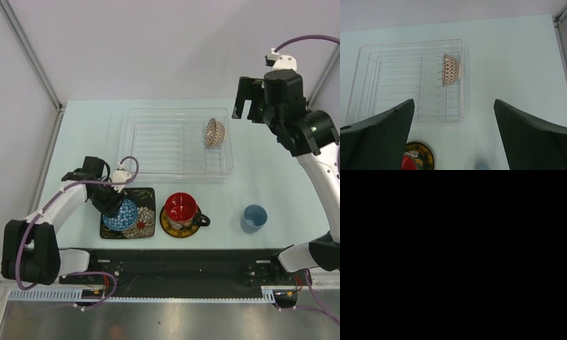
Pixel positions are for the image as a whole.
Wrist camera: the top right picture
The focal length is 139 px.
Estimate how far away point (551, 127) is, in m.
0.074
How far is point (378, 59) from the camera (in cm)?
63.5
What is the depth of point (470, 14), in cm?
60.2
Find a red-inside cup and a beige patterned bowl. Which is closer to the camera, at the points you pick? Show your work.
Red-inside cup: pixel (411, 164), depth ≈ 39.2 cm
Beige patterned bowl: pixel (450, 69), depth ≈ 46.4 cm
Comparison: 39.2 < 46.4
Closer: red-inside cup
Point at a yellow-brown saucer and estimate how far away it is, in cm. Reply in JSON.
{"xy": [422, 155], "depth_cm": 46.4}
